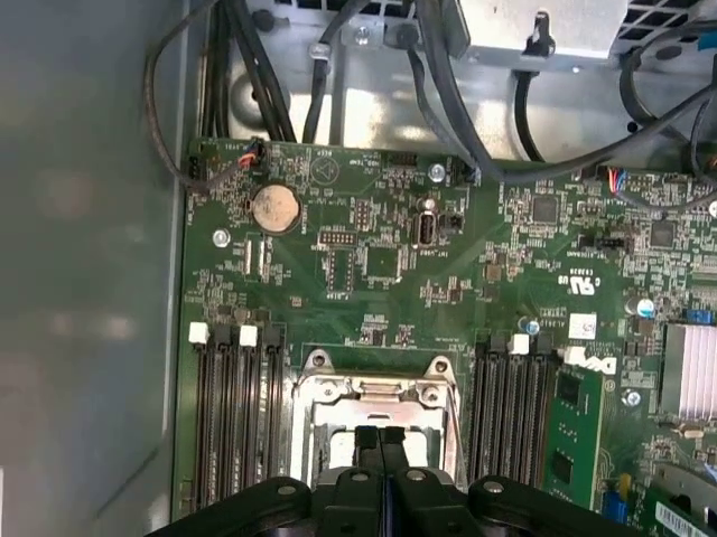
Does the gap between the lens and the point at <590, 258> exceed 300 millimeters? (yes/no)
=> no
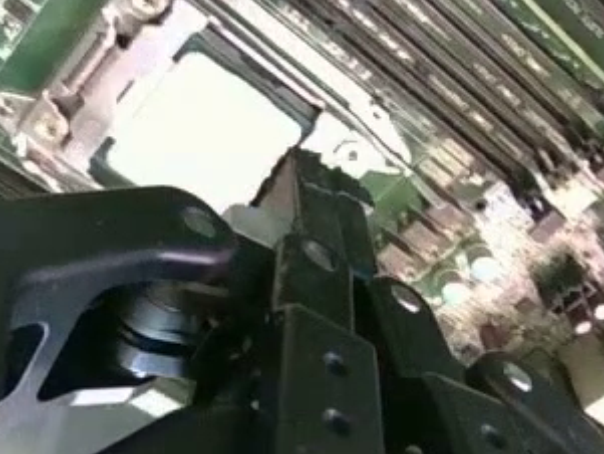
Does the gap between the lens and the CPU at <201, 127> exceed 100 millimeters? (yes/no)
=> yes
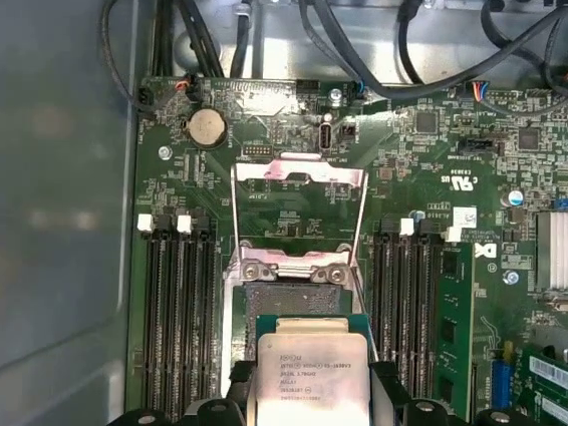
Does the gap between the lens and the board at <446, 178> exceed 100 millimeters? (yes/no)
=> yes
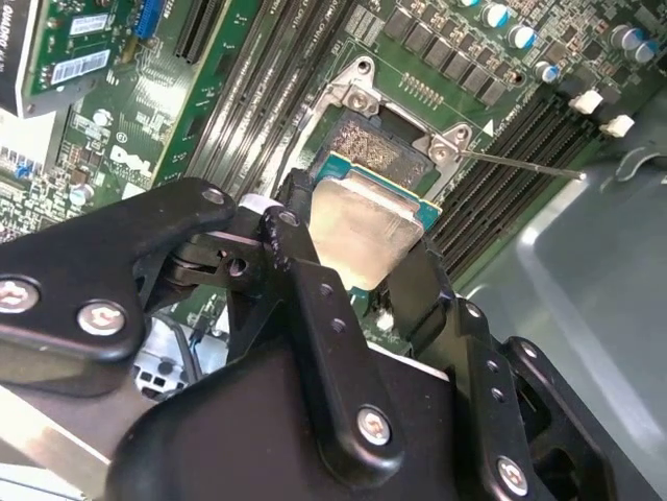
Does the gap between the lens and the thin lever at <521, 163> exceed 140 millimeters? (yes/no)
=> yes
